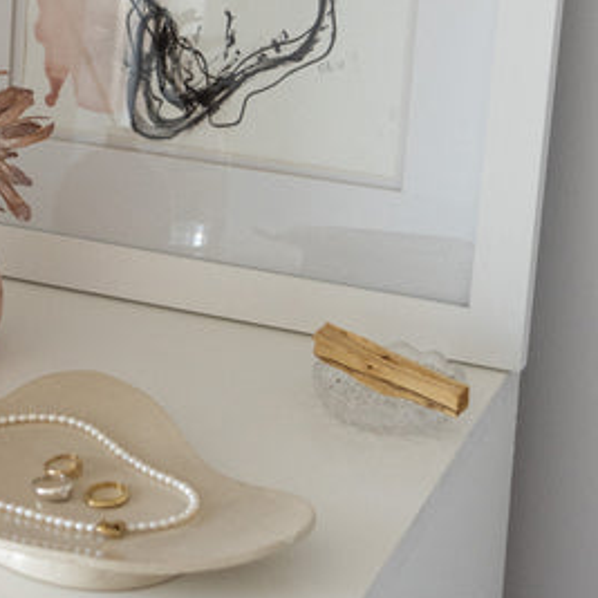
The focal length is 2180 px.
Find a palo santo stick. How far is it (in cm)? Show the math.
Position in the image: (390, 370)
Opposite edges: (314, 337), (466, 406)
Size in the image = √((466 - 314)² + (406 - 337)²) = 167 px
True size ≈ 9.1 cm
Depth = focal length · true size / size in the image = 2180 · 9.1 / 167 = 118.8 cm
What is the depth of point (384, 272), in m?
1.305
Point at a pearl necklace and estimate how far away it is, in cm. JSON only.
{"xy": [50, 516], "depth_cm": 107.4}
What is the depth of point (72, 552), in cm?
104.3
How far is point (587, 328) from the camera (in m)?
1.352
